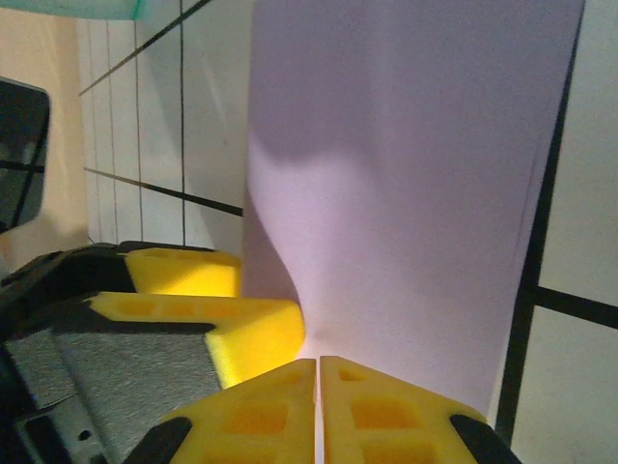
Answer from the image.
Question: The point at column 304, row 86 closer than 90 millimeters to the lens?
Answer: no

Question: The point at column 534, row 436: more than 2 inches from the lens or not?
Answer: yes

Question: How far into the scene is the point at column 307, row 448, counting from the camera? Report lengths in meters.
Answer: Estimated at 0.06 meters.

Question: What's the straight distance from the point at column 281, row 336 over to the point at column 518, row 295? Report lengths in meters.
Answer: I'd say 0.07 meters.

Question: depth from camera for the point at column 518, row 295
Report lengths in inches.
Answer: About 3 inches from the camera.

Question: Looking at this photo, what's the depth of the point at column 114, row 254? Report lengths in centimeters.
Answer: Somewhere near 15 centimeters.

